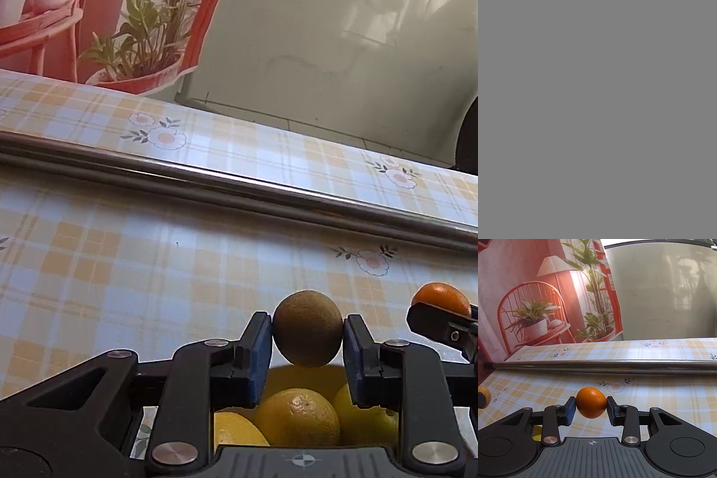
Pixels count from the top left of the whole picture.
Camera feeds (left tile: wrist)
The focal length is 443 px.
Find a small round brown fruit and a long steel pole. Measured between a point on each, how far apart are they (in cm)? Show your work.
Small round brown fruit: pixel (306, 335), depth ≈ 13.6 cm
Long steel pole: pixel (218, 183), depth ≈ 34.7 cm
Offset across the image ≈ 9.5 cm
Depth offset = 34.7 − 13.6 = 21.1 cm
Straight-line distance = √(offset across the image² + depth offset²) = √(9.5² + 21.1²) = 23.1 cm
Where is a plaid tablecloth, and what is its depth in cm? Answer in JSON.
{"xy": [76, 268], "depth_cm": 26.9}
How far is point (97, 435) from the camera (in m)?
0.06
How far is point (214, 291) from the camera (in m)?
0.30
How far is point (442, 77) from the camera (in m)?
1.50
